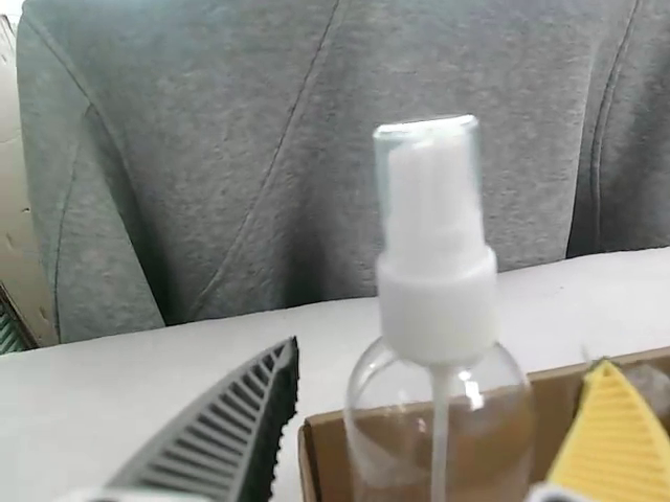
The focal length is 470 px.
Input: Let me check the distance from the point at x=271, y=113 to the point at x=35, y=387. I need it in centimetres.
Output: 21.2 cm
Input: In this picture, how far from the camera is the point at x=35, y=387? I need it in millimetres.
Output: 273 mm
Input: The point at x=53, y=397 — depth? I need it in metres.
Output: 0.264 m
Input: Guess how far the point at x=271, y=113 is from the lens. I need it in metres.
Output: 0.291 m
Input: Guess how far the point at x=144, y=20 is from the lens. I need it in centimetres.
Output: 26.5 cm
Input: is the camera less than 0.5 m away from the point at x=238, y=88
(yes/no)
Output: Yes
